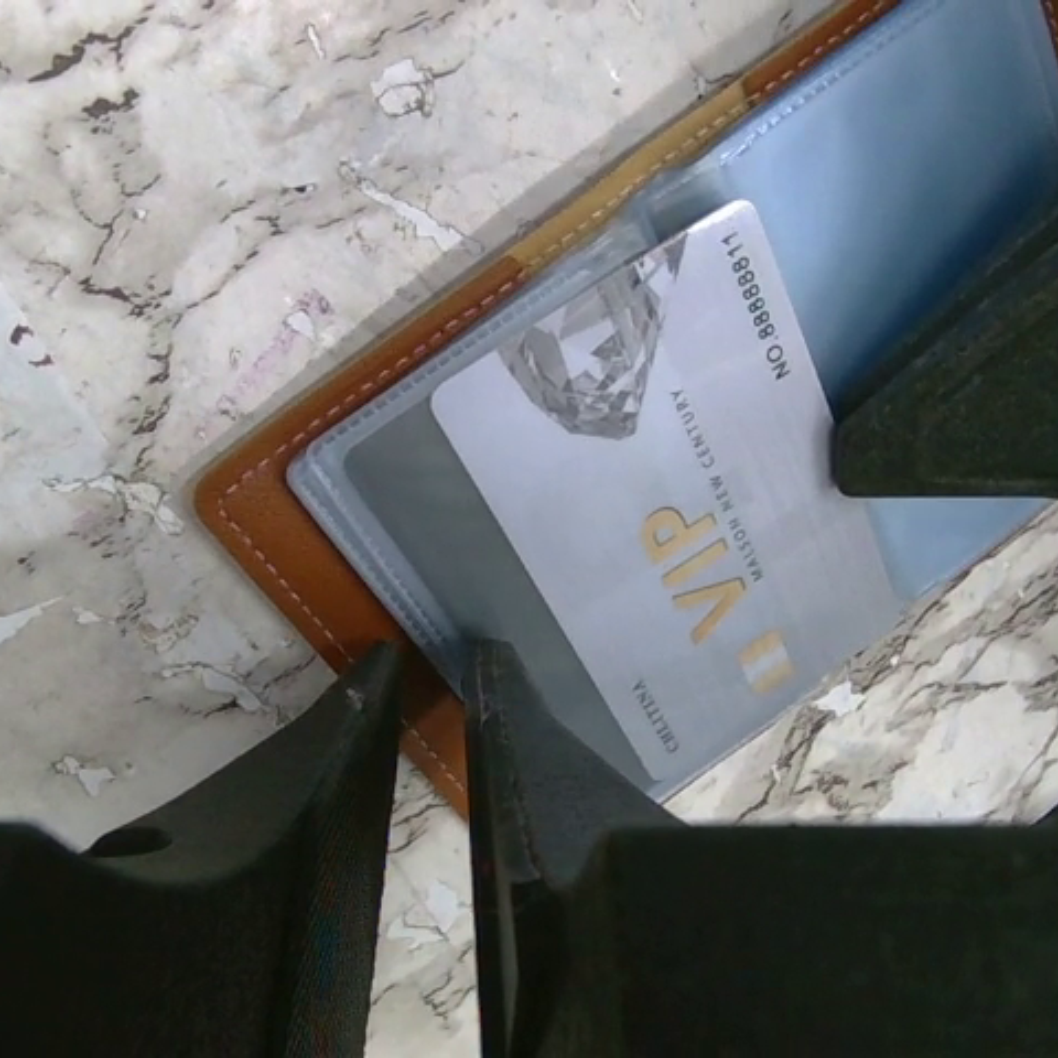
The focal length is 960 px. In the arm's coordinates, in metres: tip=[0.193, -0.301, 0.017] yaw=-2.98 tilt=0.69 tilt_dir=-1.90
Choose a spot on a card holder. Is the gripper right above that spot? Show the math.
Card holder: pixel (693, 166)
Where the gripper would land: (431, 658)
Gap right in the image ≈ 0.039 m
Gap up in the image ≈ 0.073 m
Image right, in the arm's axes = (cos(yaw), sin(yaw)) = (cos(-2.98), sin(-2.98)) = (-0.987, -0.161)
Image up, in the arm's axes = (-sin(yaw), cos(yaw)) = (0.161, -0.987)
Move = gap right * image right + gap up * image up = 0.039 * (-0.987, -0.161) + 0.073 * (0.161, -0.987) = (-0.027, -0.078) m
New position = tip + move = (0.193, -0.301) + (-0.027, -0.078) = (0.166, -0.379) m
Distance to move = sqrt((-0.027)^2 + (-0.078)^2) = 0.083 m
Lined up (within 0.02 m)? 0.083 >= 0.02, so no
